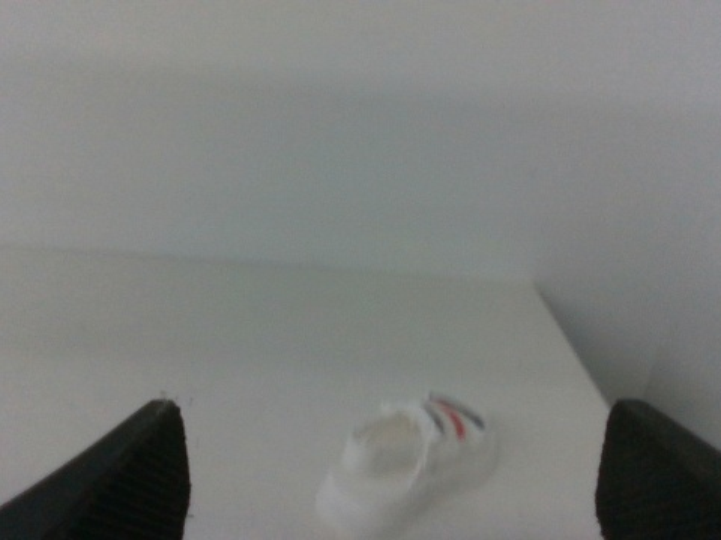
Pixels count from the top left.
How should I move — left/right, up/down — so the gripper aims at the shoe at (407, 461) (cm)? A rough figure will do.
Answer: 2 right / 17 down
